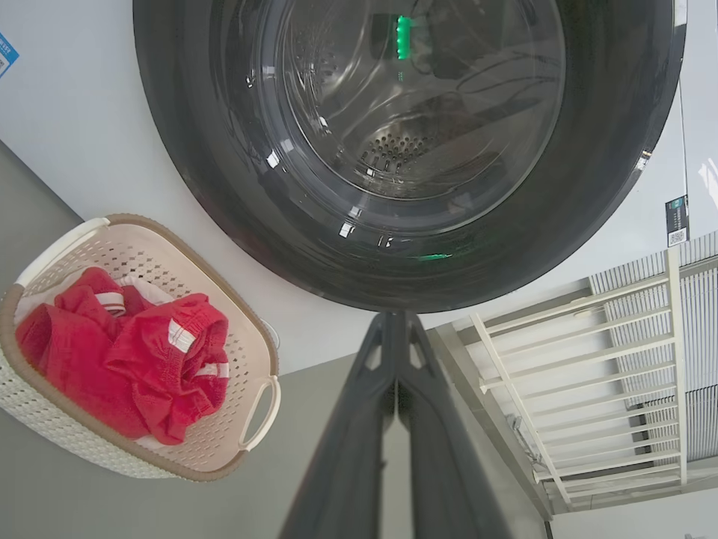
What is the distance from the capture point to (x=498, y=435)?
197.1 cm

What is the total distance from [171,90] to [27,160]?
259 millimetres

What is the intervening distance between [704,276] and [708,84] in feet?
5.204

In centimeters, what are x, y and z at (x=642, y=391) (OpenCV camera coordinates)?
(155.2, 66.7, 179.1)

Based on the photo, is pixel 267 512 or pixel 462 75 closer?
pixel 462 75

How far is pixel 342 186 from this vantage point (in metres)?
0.474

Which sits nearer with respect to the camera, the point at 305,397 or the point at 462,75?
the point at 462,75

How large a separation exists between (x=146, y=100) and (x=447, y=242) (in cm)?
37.0

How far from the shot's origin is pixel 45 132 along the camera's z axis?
0.458 meters

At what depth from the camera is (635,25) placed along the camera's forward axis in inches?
11.25

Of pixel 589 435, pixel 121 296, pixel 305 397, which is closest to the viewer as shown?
pixel 121 296

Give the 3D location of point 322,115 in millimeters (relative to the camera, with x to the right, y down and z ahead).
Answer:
(-41, -182, 447)

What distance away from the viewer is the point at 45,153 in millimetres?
474

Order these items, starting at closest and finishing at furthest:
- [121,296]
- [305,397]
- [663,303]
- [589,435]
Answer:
[121,296] < [305,397] < [663,303] < [589,435]

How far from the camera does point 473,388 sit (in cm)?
180.1

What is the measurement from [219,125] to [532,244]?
364 mm

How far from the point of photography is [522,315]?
1719mm

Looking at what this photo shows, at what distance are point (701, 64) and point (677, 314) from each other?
1.633m

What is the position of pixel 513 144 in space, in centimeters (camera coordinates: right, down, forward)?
(16.9, -13.6, 38.9)

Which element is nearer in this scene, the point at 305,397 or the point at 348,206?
the point at 348,206

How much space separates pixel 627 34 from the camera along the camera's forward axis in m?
0.291

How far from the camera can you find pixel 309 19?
1.277 ft

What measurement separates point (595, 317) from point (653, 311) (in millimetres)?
247
